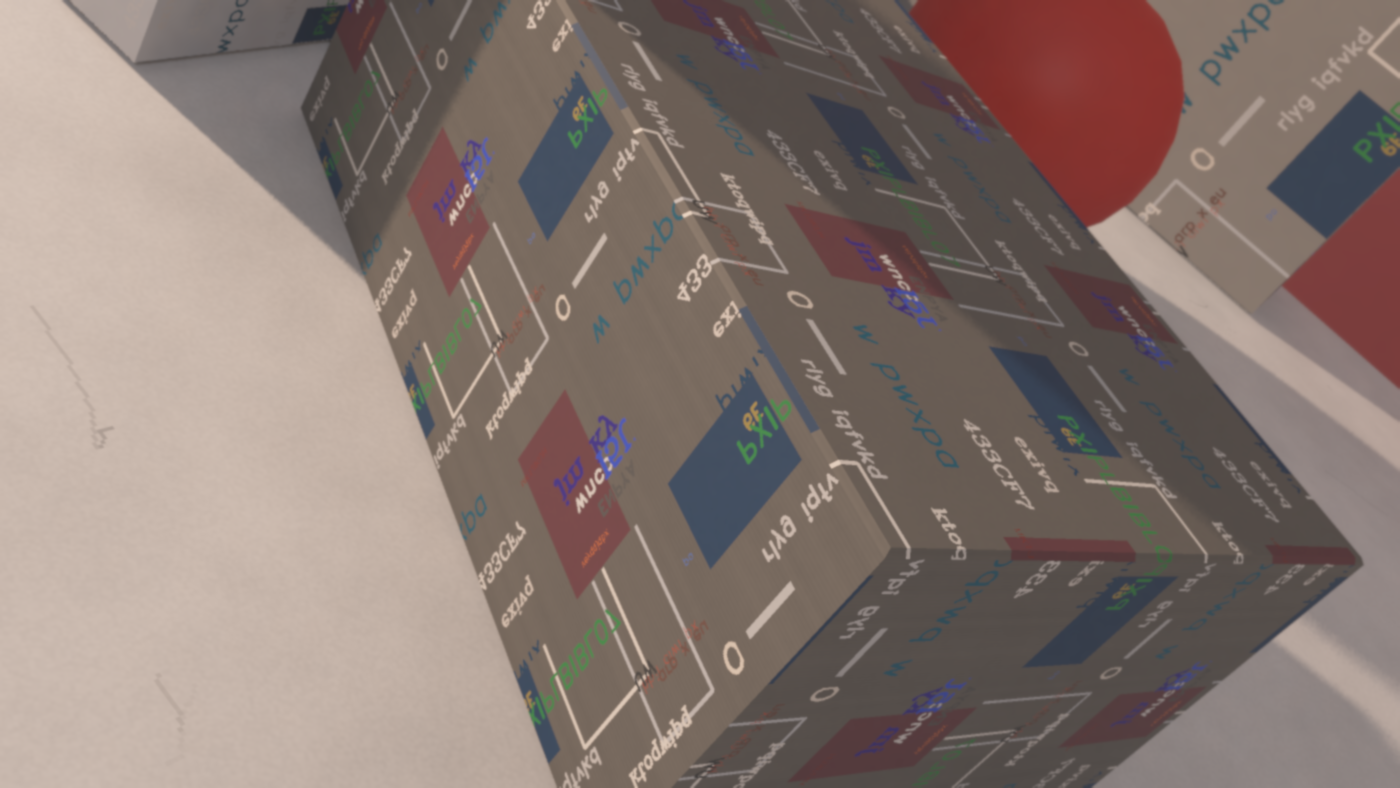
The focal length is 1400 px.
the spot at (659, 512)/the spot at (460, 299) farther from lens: spot at (460, 299)
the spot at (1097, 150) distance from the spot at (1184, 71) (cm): 14.4
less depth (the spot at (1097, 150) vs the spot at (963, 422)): spot at (963, 422)
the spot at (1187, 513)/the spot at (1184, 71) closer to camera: spot at (1187, 513)
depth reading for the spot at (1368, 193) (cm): 46.2
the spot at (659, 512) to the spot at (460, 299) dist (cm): 5.9
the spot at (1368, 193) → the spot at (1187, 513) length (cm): 32.8
